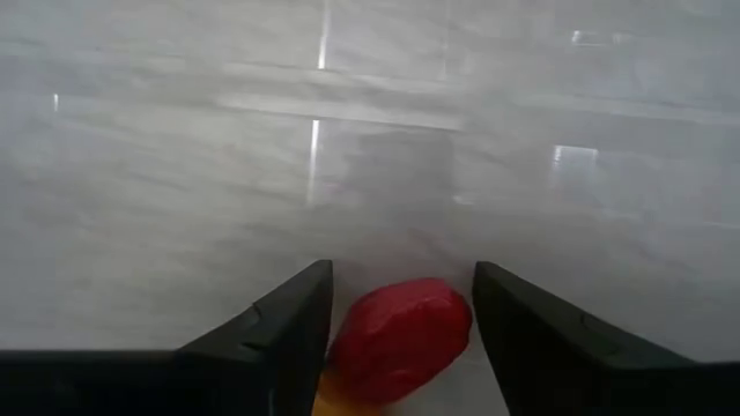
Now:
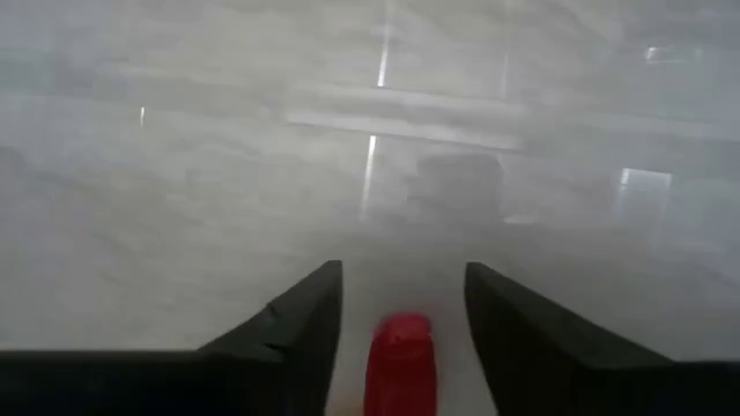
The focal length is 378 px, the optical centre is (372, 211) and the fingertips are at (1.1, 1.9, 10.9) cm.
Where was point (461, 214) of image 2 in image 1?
[407, 200]
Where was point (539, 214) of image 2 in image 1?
[481, 194]
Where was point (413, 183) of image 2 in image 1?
[360, 166]
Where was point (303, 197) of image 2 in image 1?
[242, 184]
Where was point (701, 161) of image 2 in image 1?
[628, 135]
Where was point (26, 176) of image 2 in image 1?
out of view
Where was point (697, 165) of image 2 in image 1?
[625, 139]
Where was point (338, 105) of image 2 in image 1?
[274, 88]
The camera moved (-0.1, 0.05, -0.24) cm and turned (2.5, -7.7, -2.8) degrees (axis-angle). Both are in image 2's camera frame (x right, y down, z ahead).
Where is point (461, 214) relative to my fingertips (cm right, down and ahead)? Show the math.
In image 1: (407, 200)
Lens distortion: small
With the camera's turn undone = (407, 200) rotated by (-2.5, 7.7, 2.8) degrees = (459, 219)
Disparity in y = 219 - 214 = 5 px, too small to triangulate
Depth ~ 12.5 cm
Right of the camera = (x - centre x) * depth / focal length = (461 - 372) * 12.5 / 378 = 2.9 cm
Down from the camera = (y - centre y) * depth / focal length = (214 - 211) * 12.5 / 378 = 0.1 cm
From the fingertips = (right, down, depth) - fingertips = (2.9, 0.1, 12.5) - (1.1, 1.9, 10.9) = (1.8, -1.8, 1.6) cm
Between the fingers? no
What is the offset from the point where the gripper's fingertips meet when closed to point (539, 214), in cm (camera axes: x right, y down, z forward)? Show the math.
In image 1: (481, 194)
Lens distortion: small
With the camera's turn undone = (481, 194) rotated by (-2.5, 7.7, 2.8) degrees = (539, 217)
Disparity in y = 217 - 214 = 3 px, too small to triangulate
Depth ~ 12.1 cm
Right of the camera = (x - centre x) * depth / focal length = (539 - 372) * 12.1 / 378 = 5.3 cm
Down from the camera = (y - centre y) * depth / focal length = (214 - 211) * 12.1 / 378 = 0.1 cm
From the fingertips = (right, down, depth) - fingertips = (5.3, 0.1, 12.1) - (1.1, 1.9, 10.9) = (4.2, -1.8, 1.2) cm
Between the fingers? no
